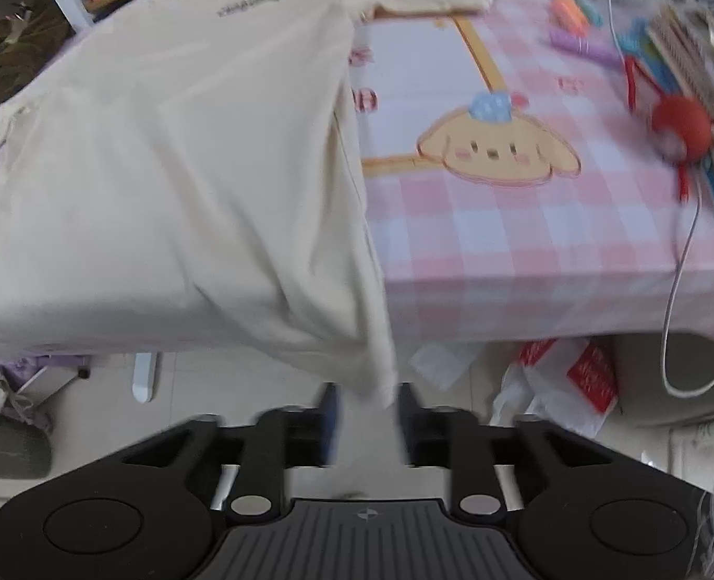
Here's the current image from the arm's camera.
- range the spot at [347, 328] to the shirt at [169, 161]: 191 millimeters.
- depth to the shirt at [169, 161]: 258 millimeters.
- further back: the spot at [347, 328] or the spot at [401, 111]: The spot at [401, 111].
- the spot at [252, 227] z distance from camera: 218 millimeters.
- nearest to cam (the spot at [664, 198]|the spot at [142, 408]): The spot at [664, 198].
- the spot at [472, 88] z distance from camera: 252 millimeters.
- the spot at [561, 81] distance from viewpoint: 249 millimeters.
